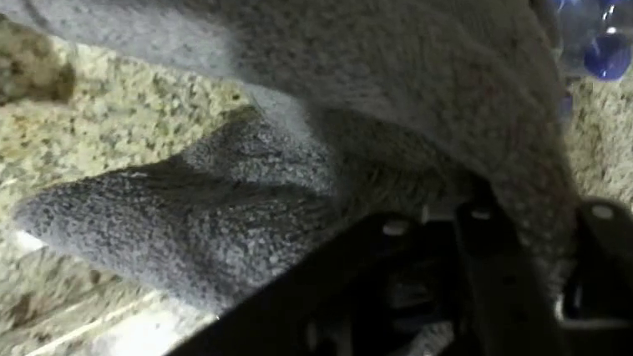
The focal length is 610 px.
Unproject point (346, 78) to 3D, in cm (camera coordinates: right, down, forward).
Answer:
(0.6, -2.1, 12.7)

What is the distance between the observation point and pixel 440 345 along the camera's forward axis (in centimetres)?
12.7

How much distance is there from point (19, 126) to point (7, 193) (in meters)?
0.058

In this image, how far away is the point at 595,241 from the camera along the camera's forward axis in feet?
0.383

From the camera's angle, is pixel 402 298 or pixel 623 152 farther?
pixel 623 152

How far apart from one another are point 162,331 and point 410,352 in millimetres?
445

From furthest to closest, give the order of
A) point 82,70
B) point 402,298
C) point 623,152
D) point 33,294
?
point 623,152
point 33,294
point 82,70
point 402,298

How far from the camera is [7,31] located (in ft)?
1.425

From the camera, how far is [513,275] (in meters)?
0.098

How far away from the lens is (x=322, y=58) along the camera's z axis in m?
0.127

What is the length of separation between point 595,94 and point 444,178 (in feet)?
1.451

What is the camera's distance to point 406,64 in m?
0.124

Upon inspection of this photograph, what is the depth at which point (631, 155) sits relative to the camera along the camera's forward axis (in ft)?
1.936

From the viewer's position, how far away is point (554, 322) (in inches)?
3.43

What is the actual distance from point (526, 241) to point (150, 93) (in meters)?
0.419

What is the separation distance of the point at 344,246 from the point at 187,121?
0.423 m

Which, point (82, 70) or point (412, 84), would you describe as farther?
point (82, 70)

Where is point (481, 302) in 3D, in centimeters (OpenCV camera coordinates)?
(2.5, 1.9, 9.2)

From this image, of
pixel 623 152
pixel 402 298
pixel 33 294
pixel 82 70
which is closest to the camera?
pixel 402 298

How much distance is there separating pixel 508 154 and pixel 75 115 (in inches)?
16.66

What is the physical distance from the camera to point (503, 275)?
98mm

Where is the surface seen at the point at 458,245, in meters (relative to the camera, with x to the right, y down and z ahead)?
(0.027, 0.013, 0.115)

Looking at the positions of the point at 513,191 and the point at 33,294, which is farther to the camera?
the point at 33,294
